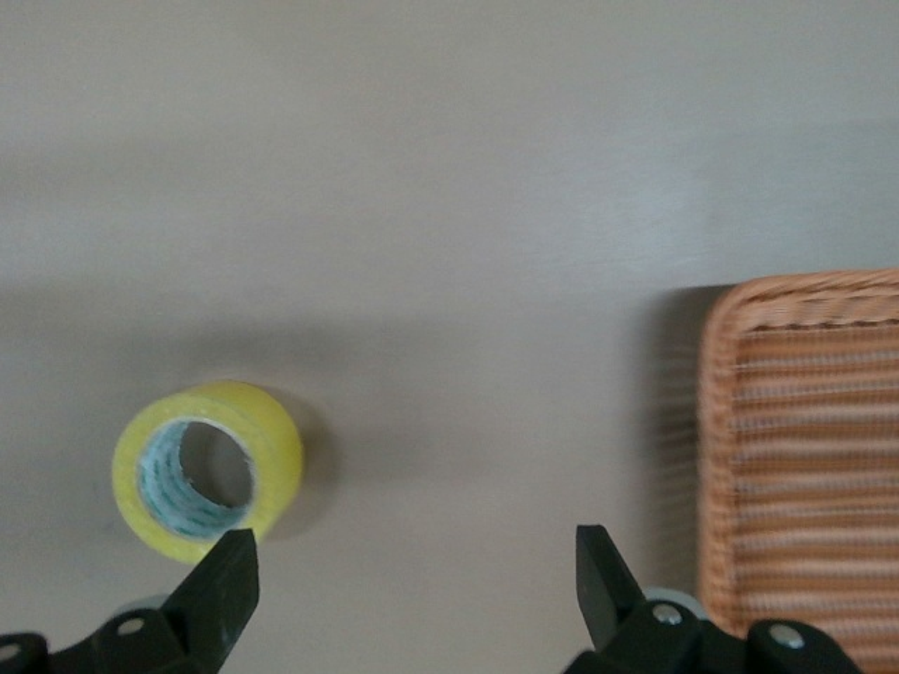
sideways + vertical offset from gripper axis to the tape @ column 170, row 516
165 millimetres to the left, 72 millimetres down.

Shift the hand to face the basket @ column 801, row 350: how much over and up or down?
240 millimetres to the right, 30 millimetres up.

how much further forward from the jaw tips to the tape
Approximately 170 millimetres.

